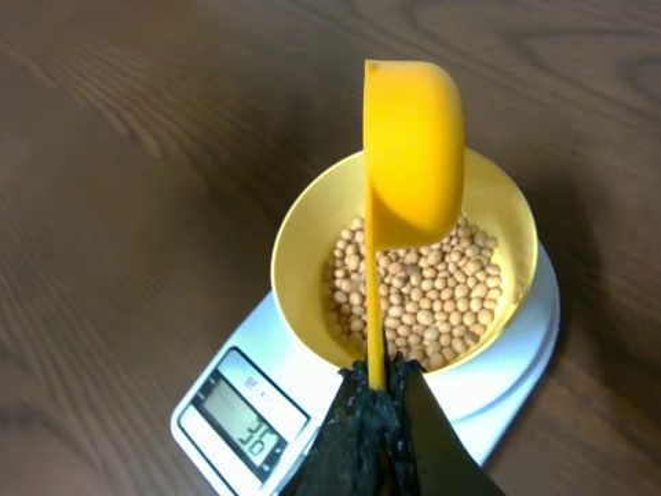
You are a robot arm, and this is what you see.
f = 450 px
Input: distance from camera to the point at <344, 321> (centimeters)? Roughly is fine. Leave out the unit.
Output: 22
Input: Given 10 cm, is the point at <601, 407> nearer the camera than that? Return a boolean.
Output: False
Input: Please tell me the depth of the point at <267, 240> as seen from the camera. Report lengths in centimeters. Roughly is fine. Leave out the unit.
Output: 33
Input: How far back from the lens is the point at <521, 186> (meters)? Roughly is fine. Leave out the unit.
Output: 0.28
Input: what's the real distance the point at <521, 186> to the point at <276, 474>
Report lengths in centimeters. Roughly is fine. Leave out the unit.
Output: 22
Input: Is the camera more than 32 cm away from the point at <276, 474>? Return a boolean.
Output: False
